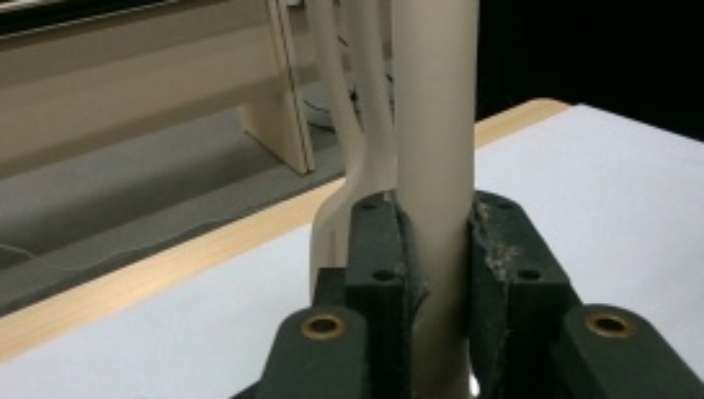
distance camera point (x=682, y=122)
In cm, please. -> The camera is 126.9 centimetres from point (x=682, y=122).
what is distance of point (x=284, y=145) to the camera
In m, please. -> The camera is 2.034 metres from point (x=284, y=145).
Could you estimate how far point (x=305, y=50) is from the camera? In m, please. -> That's 1.810 metres.
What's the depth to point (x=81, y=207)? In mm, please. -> 2021 millimetres.
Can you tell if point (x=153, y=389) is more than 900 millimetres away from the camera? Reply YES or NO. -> NO
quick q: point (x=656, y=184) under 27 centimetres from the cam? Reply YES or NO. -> NO
